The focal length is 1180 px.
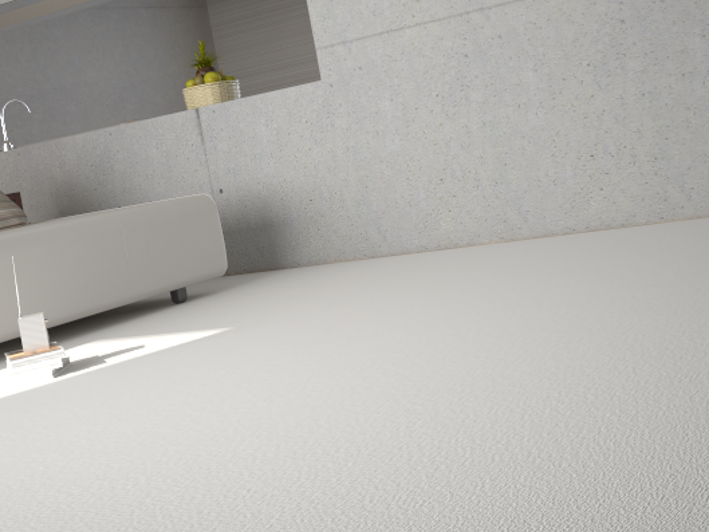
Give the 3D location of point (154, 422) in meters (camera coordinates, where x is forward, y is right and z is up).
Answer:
(3.29, -0.53, -0.41)

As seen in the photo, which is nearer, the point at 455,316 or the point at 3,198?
the point at 455,316

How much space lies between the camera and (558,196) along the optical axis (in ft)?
19.1

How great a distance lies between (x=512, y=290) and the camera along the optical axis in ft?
14.3

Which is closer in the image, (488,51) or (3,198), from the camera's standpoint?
(488,51)

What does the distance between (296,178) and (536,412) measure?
4.32 meters

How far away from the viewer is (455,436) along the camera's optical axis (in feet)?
8.25

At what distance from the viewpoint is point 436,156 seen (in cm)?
618

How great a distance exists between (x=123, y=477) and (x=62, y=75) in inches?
333

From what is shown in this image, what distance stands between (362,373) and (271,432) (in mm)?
537

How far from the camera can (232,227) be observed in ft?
23.2

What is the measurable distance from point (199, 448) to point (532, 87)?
340cm

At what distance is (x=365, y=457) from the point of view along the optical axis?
2497 mm

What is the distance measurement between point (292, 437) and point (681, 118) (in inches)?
127

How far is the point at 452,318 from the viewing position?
4.00 meters

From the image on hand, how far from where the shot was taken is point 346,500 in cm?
223

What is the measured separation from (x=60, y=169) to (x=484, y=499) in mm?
6235

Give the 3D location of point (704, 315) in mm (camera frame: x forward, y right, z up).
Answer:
(3199, 950, -137)

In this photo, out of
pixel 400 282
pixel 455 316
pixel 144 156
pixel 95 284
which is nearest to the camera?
pixel 455 316

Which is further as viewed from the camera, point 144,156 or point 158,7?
point 158,7

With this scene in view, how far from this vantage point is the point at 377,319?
4307 millimetres

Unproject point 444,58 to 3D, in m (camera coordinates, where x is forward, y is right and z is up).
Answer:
(6.04, 0.46, 1.07)

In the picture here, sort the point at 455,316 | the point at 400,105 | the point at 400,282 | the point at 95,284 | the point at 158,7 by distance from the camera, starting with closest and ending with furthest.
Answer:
the point at 455,316 → the point at 400,282 → the point at 95,284 → the point at 400,105 → the point at 158,7
